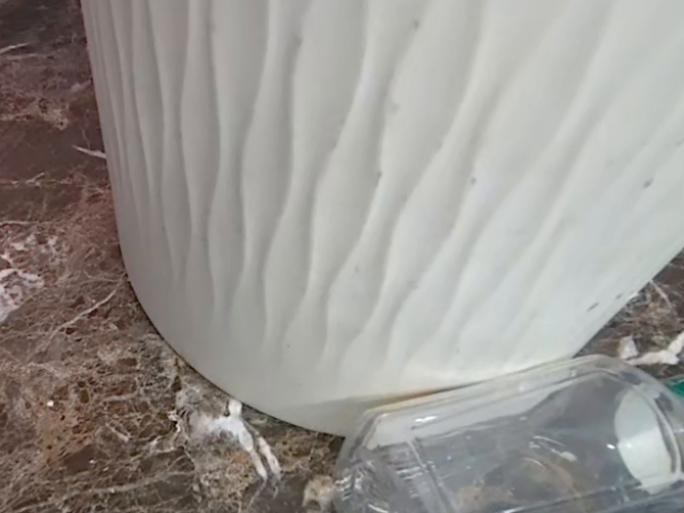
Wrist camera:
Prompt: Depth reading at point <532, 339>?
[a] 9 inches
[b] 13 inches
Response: a

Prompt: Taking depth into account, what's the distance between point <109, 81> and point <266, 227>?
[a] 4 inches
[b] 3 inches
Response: b

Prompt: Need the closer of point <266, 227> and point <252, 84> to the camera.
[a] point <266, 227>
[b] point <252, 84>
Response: b

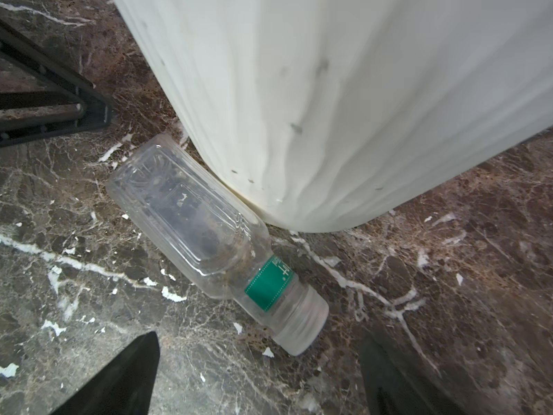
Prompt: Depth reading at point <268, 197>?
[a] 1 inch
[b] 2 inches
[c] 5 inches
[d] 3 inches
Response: c

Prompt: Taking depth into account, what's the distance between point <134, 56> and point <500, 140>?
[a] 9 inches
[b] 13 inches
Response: b

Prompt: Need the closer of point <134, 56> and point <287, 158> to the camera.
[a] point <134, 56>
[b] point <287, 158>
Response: b

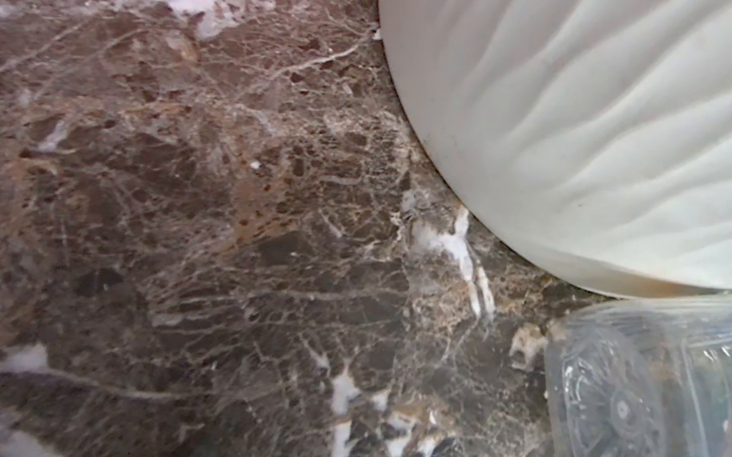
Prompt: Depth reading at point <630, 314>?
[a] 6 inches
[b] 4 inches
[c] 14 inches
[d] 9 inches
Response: a

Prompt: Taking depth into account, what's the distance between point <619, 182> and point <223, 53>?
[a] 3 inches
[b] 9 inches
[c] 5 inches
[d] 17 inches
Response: c

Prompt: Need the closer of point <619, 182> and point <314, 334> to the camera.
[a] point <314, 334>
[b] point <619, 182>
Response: b

